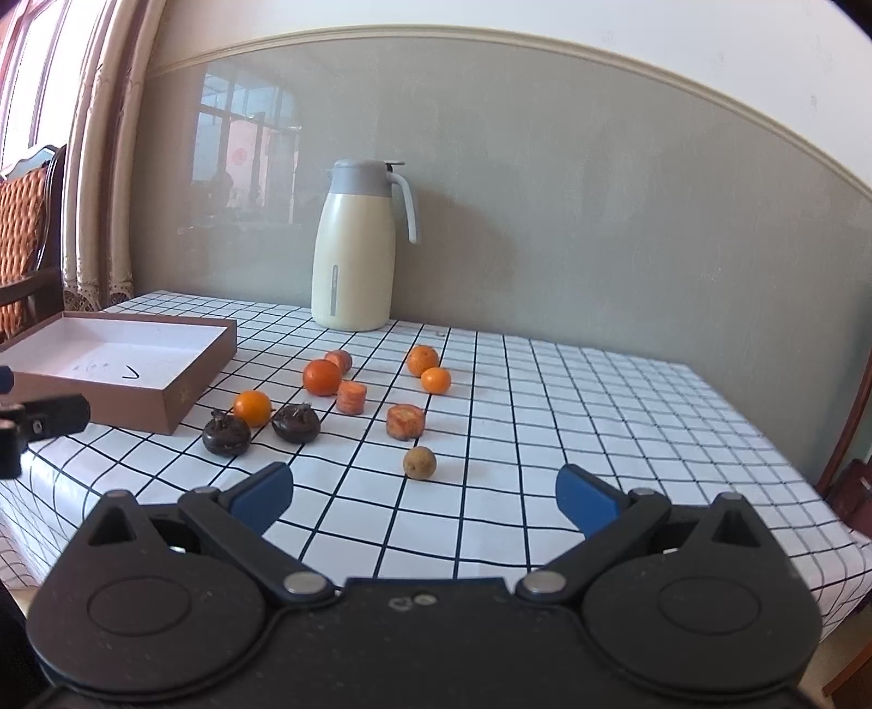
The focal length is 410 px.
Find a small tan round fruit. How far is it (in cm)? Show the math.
Location: (419, 463)
Opposite edges: (403, 463), (436, 463)
Size in pixels = 436 - 403 = 33 px
Actual size ~ 2.7 cm
Depth = focal length * actual size / size in pixels = 410 * 2.7 / 33 = 33.5 cm
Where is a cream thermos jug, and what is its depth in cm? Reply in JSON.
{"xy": [355, 242], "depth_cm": 59.3}
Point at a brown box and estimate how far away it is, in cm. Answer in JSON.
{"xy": [95, 355], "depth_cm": 42.9}
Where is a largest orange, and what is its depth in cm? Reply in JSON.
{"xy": [422, 358], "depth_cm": 49.8}
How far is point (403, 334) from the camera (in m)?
0.662
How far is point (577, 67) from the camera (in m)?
0.549
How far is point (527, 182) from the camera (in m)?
0.644
